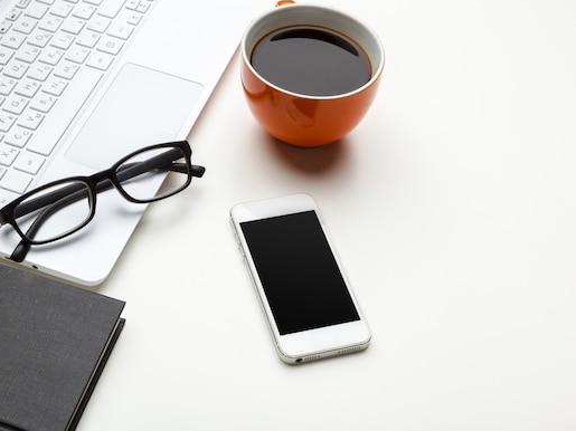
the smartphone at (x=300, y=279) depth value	70.5 centimeters
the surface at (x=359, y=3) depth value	88.7 centimeters
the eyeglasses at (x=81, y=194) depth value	73.4 centimeters
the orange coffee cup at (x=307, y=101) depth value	71.5 centimeters
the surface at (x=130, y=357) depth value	68.5 centimeters
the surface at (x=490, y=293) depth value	71.6 centimeters
